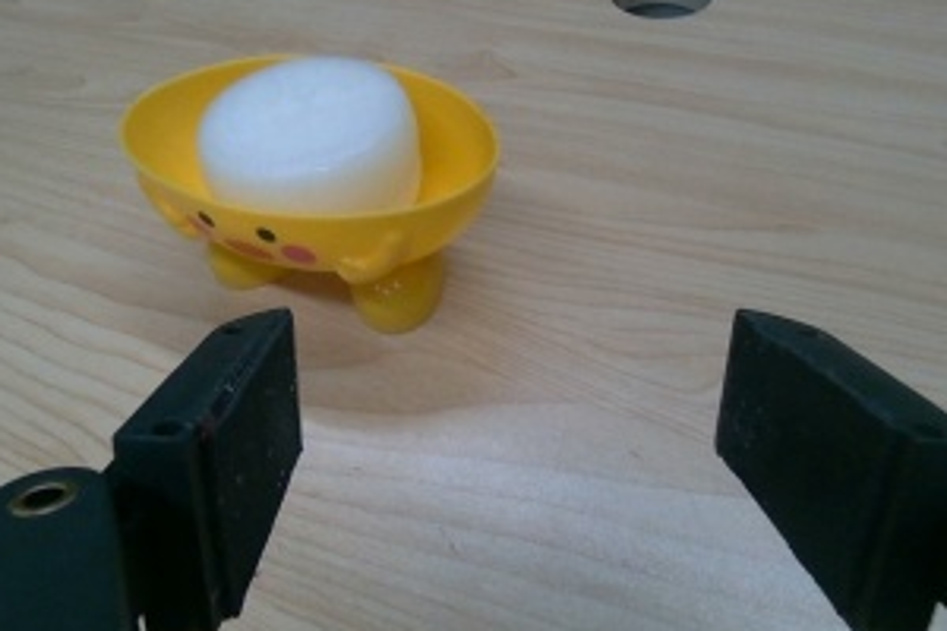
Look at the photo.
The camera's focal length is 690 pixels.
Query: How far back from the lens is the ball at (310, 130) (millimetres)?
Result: 190 mm
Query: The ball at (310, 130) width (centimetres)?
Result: 6.4 cm
